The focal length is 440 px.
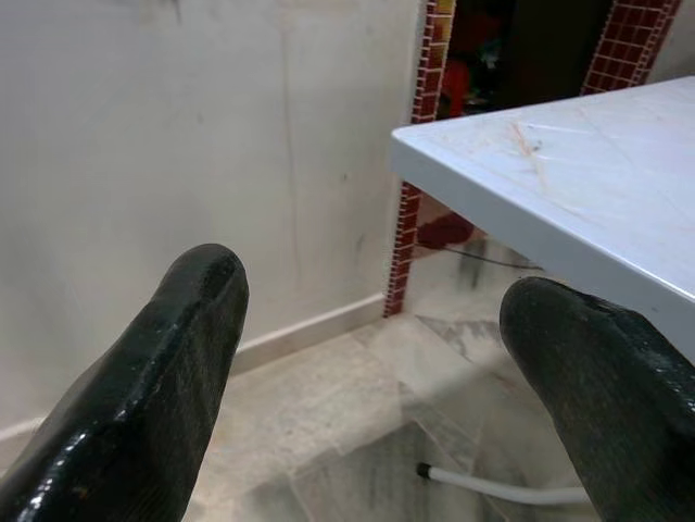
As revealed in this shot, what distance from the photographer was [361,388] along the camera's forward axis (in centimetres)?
108.9

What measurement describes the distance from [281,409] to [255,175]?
0.540m

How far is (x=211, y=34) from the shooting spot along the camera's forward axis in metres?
0.710

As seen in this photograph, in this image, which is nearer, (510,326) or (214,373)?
(214,373)

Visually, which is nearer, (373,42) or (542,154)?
(542,154)

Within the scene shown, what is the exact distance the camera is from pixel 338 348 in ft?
3.917

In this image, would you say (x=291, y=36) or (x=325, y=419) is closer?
(x=291, y=36)

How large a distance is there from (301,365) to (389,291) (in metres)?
0.320

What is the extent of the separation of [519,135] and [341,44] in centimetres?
45.1

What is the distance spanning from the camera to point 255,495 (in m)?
0.873

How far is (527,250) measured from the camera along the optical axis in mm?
388

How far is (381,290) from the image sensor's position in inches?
49.62

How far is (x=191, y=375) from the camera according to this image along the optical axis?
0.228 feet

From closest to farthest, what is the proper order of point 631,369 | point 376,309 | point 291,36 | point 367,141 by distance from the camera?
point 631,369, point 291,36, point 367,141, point 376,309

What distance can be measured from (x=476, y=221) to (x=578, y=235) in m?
0.101

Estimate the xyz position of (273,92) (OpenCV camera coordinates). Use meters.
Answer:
(-0.143, -0.305, 0.813)

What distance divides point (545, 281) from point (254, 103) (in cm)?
79.5

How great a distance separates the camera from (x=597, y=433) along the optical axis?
73 mm

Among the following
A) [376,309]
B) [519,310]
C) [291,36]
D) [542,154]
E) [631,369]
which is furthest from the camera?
[376,309]

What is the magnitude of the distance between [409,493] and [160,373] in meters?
0.957

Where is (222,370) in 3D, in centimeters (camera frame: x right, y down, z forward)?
(-2.6, 2.2, 8.8)

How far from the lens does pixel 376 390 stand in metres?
1.089

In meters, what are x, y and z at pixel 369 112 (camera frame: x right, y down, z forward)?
(0.040, -0.309, 0.936)
